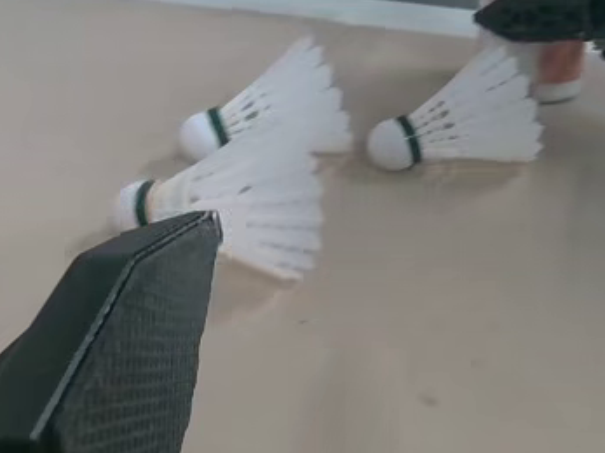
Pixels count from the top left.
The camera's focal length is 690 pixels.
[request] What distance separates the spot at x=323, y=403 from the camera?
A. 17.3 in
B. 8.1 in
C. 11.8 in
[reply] B.
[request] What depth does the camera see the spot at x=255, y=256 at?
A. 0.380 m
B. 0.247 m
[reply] B.
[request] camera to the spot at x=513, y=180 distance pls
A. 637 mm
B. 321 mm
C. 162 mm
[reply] B.
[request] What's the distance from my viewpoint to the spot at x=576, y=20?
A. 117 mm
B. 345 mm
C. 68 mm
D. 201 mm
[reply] B.
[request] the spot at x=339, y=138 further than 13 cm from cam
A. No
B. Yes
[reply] B.
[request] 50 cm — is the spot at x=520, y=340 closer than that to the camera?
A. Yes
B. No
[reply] A.
